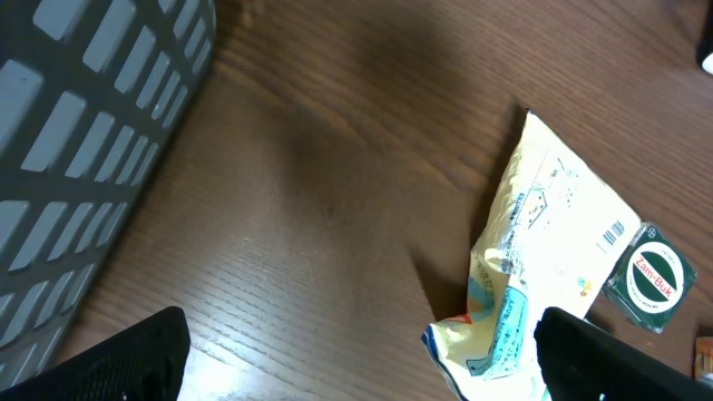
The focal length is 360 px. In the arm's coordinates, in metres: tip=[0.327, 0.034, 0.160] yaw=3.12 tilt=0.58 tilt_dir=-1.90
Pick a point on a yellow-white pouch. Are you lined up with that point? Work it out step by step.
Yellow-white pouch: pixel (563, 223)
Spot straight below the gripper: (311, 268)
Gap right in the image ≈ 0.167 m
Gap up in the image ≈ 0.033 m
Image right, in the arm's axes = (cos(yaw), sin(yaw)) = (cos(3.12), sin(3.12)) = (-1.000, 0.022)
Image up, in the arm's axes = (-sin(yaw), cos(yaw)) = (-0.022, -1.000)
Move = gap right × image right + gap up × image up = 0.167 × (-1.000, 0.022) + 0.033 × (-0.022, -1.000) = (-0.168, -0.029) m
New position = tip + move = (0.327, 0.034) + (-0.168, -0.029) = (0.159, 0.005) m
Length of the move = √((-0.168)² + (-0.029)²) = 0.170 m
Lined up (within 0.02 m)? 0.170 ≥ 0.02, so no
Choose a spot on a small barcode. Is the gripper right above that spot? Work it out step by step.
Small barcode: pixel (613, 234)
Spot straight below the gripper: (311, 268)
Gap right in the image ≈ 0.216 m
Gap up in the image ≈ 0.025 m
Image right, in the arm's axes = (cos(yaw), sin(yaw)) = (cos(3.12), sin(3.12)) = (-1.000, 0.022)
Image up, in the arm's axes = (-sin(yaw), cos(yaw)) = (-0.022, -1.000)
Move = gap right × image right + gap up × image up = 0.216 × (-1.000, 0.022) + 0.025 × (-0.022, -1.000) = (-0.217, -0.020) m
New position = tip + move = (0.327, 0.034) + (-0.217, -0.020) = (0.110, 0.014) m
Length of the move = √((-0.217)² + (-0.020)²) = 0.218 m
Lined up (within 0.02 m)? 0.218 ≥ 0.02, so no
